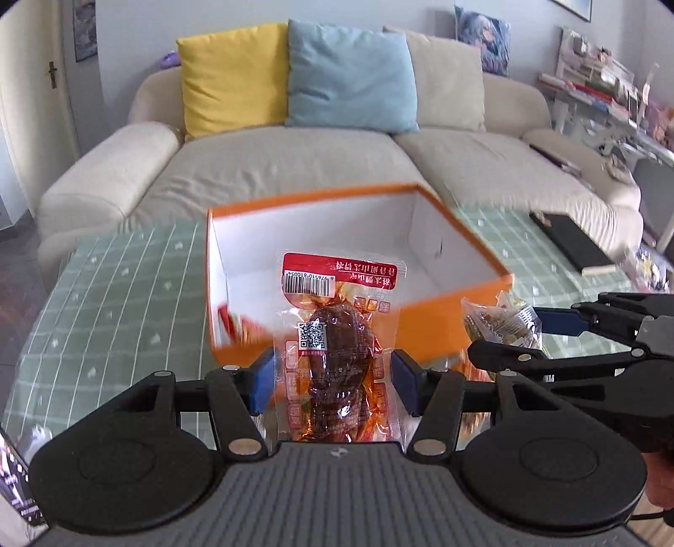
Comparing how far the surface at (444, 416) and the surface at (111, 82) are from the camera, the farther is the surface at (111, 82).
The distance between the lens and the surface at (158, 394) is 3.1 in.
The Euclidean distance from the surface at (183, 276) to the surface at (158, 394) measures 15.9 in.
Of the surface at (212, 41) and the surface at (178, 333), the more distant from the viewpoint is the surface at (212, 41).
